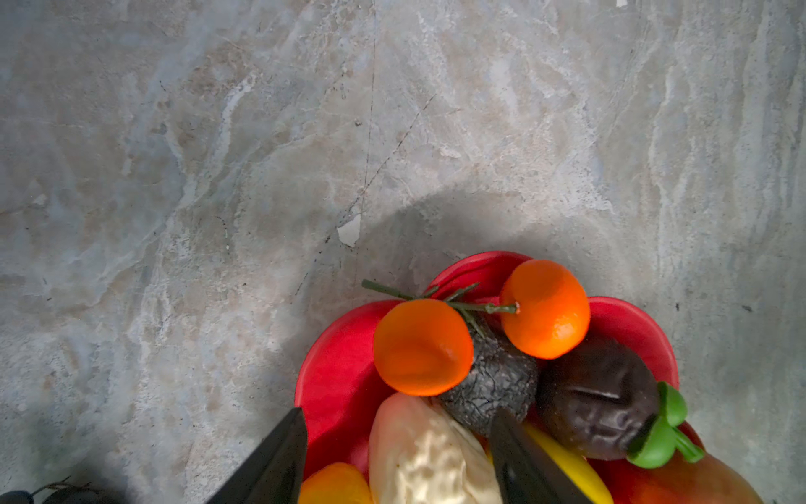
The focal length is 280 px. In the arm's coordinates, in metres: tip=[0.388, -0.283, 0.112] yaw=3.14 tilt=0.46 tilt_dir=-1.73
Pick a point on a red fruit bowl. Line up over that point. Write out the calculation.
Red fruit bowl: at (342, 391)
Where the gripper would land: (394, 386)
Error right in the picture ≈ -0.026 m
Error up in the picture ≈ -0.021 m
Picture right, in the arm's axes = (cos(yaw), sin(yaw)) = (cos(3.14), sin(3.14)) = (-1.000, 0.002)
Picture up, in the arm's axes = (-sin(yaw), cos(yaw)) = (-0.002, -1.000)
Move = error right × picture right + error up × picture up = -0.026 × (-1.000, 0.002) + (-0.021) × (-0.002, -1.000) = (0.026, 0.021) m
Target = tip + move = (0.388, -0.283) + (0.026, 0.021) = (0.414, -0.262) m
Distance to move = √(0.026² + 0.021²) = 0.033 m
Lined up before moving (within 0.02 m)? 0.033 ≥ 0.02, so no
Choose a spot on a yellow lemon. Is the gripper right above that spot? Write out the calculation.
Yellow lemon: at (337, 485)
Where the gripper would land: (394, 386)
Error right in the picture ≈ -0.028 m
Error up in the picture ≈ -0.062 m
Picture right, in the arm's axes = (cos(yaw), sin(yaw)) = (cos(3.14), sin(3.14)) = (-1.000, 0.002)
Picture up, in the arm's axes = (-sin(yaw), cos(yaw)) = (-0.002, -1.000)
Move = error right × picture right + error up × picture up = -0.028 × (-1.000, 0.002) + (-0.062) × (-0.002, -1.000) = (0.028, 0.062) m
Target = tip + move = (0.388, -0.283) + (0.028, 0.062) = (0.416, -0.221) m
Distance to move = √(0.028² + 0.062²) = 0.068 m
Lined up (within 0.02 m)? 0.068 ≥ 0.02, so no
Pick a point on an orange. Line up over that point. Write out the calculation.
Orange: at (547, 328)
Where the gripper would land: (394, 386)
Error right in the picture ≈ 0.067 m
Error up in the picture ≈ 0.020 m
Picture right, in the arm's axes = (cos(yaw), sin(yaw)) = (cos(3.14), sin(3.14)) = (-1.000, 0.002)
Picture up, in the arm's axes = (-sin(yaw), cos(yaw)) = (-0.002, -1.000)
Move = error right × picture right + error up × picture up = 0.067 × (-1.000, 0.002) + 0.020 × (-0.002, -1.000) = (-0.067, -0.020) m
Target = tip + move = (0.388, -0.283) + (-0.067, -0.020) = (0.321, -0.303) m
Distance to move = √((-0.067)² + (-0.020)²) = 0.070 m
Lined up before moving (within 0.02 m)? 0.070 ≥ 0.02, so no
